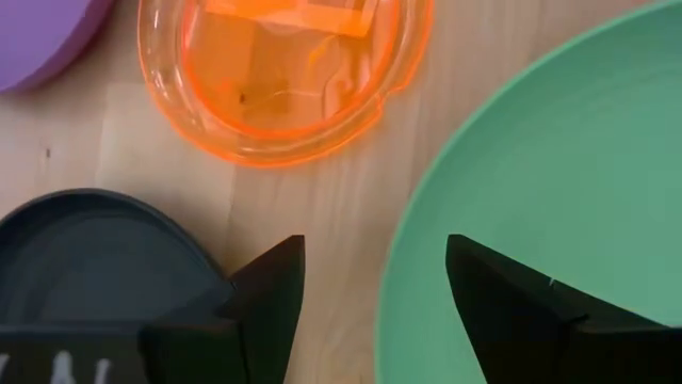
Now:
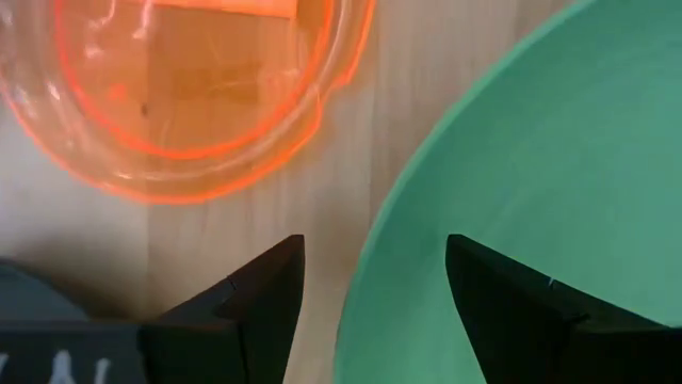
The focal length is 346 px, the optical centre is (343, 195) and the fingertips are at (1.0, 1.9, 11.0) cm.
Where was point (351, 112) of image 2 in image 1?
[402, 112]
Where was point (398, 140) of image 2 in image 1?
[434, 140]
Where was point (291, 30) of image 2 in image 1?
[362, 49]
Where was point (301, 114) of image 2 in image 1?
[363, 111]
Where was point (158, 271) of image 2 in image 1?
[237, 220]
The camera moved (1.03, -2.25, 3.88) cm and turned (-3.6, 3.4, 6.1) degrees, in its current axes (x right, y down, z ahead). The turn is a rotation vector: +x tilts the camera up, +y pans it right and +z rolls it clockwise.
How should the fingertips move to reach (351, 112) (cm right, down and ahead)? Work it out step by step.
Same point in image 1: (402, 112)
Lens distortion: small
Corrected for the turn = (402, 112) rotated by (3.6, -3.4, -6.1) degrees = (372, 85)
Parallax in y = 85 - 112 = -27 px
Pixels from centre = 85 - 195 = -110 px
Depth = (focal length * move down - pixels from centre * move ahead) / parallax = (346 * (-2.25) - (-110) * 3.88) / (-27) = (-778.5 - (-426.8)) / (-27) = -351.7 / (-27) = 13.0 cm
Right of the camera = (x - centre x) * depth / focal length = (351 - 343) * 13.0 / 346 = 0.3 cm
Down from the camera = (y - centre y) * depth / focal length = (112 - 195) * 13.0 / 346 = -3.1 cm
From the fingertips = (right, down, depth) - fingertips = (0.3, -3.1, 13.0) - (1.0, 1.9, 11.0) = (-0.7, -5.0, 2.0) cm
Between the fingers? no
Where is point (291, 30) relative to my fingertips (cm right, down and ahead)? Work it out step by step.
Same point in image 1: (362, 49)
Lens distortion: small
Corrected for the turn = (362, 49) rotated by (3.6, -3.4, -6.1) degrees = (324, 23)
Parallax in x = 324 - 291 = 33 px
Pixels from centre = 324 - 343 = -19 px
Depth = (focal length * move right - pixels from centre * move ahead) / parallax = (346 * 1.03 - (-19) * 3.88) / 33 = (356.38 - (-73.72)) / 33 = 430.1 / 33 = 13.0 cm
Right of the camera = (x - centre x) * depth / focal length = (291 - 343) * 13.0 / 346 = -2.0 cm
Down from the camera = (y - centre y) * depth / focal length = (30 - 195) * 13.0 / 346 = -6.2 cm
From the fingertips = (right, down, depth) - fingertips = (-2.0, -6.2, 13.0) - (1.0, 1.9, 11.0) = (-3.0, -8.1, 2.0) cm
Between the fingers? no
